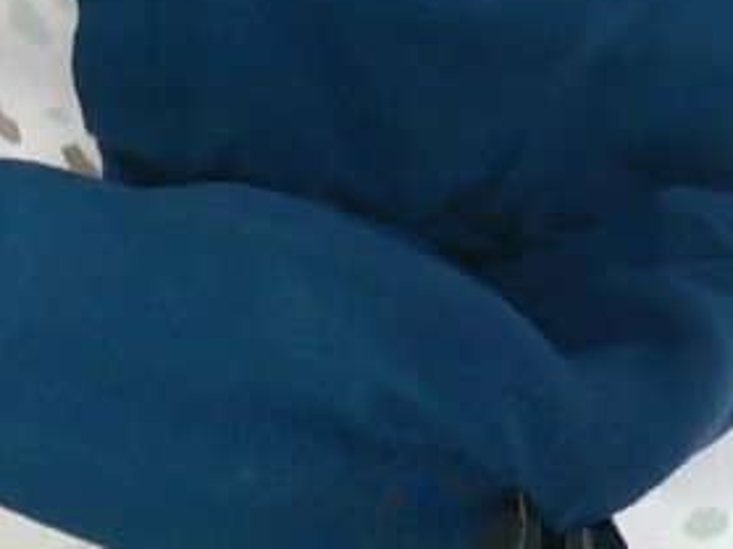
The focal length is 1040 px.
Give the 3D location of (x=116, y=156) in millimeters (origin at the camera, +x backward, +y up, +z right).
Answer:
(-340, 35, -74)

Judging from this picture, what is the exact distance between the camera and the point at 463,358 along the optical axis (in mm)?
151

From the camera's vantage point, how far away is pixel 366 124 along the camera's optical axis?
305 millimetres

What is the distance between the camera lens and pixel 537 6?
0.280 meters

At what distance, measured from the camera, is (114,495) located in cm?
17.7

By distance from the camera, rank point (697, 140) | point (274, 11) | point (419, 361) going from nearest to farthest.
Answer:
point (419, 361), point (697, 140), point (274, 11)

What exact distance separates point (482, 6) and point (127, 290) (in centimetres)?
14.9

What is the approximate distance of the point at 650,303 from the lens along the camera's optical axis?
223 mm

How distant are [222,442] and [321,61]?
0.544ft

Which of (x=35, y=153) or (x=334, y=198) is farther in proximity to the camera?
(x=35, y=153)

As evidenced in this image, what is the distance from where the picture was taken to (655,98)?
0.268 m

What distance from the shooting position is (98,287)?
0.180 m

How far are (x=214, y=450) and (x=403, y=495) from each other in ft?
0.106

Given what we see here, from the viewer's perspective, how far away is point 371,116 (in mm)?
304

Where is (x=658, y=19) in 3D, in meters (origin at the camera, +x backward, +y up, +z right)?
(-0.265, 0.066, 0.075)

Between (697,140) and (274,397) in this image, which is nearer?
(274,397)

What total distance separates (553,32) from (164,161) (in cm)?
12.5

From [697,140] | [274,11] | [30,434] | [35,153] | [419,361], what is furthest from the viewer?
[35,153]

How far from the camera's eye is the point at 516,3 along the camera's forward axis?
0.282 meters

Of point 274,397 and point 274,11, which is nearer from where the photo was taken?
point 274,397

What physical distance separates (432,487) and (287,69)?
18.6 cm

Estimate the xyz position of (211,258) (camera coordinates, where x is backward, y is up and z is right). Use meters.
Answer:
(-0.171, 0.002, -0.024)
